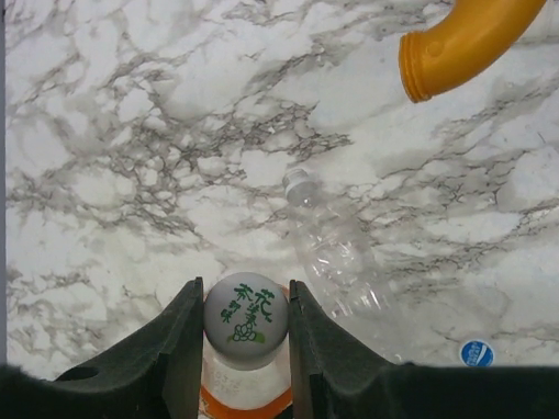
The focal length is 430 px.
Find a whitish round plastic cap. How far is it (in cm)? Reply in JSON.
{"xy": [246, 305], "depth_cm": 13.9}
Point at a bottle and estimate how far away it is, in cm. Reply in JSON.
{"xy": [348, 284], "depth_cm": 42.8}
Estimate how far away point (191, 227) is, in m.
0.512
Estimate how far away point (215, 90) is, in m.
0.496
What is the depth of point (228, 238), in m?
0.489
